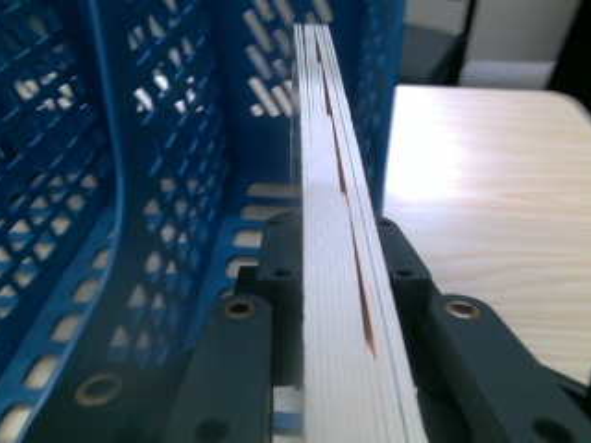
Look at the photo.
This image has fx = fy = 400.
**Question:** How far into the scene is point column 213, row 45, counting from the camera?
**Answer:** Roughly 22.2 centimeters.

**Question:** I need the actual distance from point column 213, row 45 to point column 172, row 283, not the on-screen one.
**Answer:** The distance is about 13.3 centimeters.

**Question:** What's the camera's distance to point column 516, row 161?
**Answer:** 31.8 centimeters.

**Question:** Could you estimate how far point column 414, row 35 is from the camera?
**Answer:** It's roughly 110.7 centimeters from the lens.

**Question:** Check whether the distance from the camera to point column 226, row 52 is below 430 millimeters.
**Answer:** Yes.

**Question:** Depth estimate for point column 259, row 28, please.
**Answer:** Somewhere near 22.1 centimeters.

